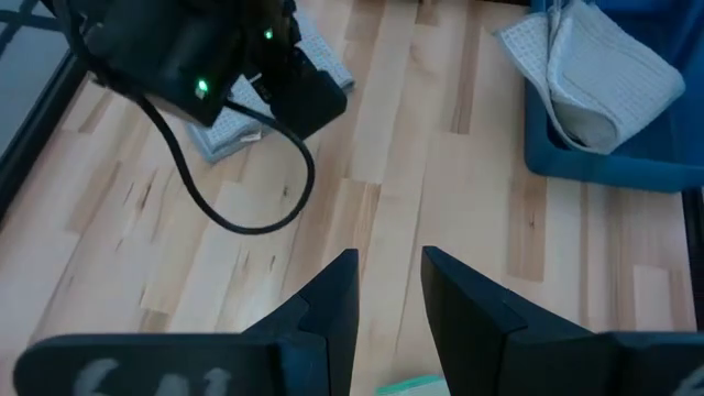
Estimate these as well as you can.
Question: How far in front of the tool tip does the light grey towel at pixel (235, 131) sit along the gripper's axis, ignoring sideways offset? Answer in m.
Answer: Approximately 0.319 m.

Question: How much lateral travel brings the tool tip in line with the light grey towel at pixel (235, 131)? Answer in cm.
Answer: Probably 15.0 cm left.

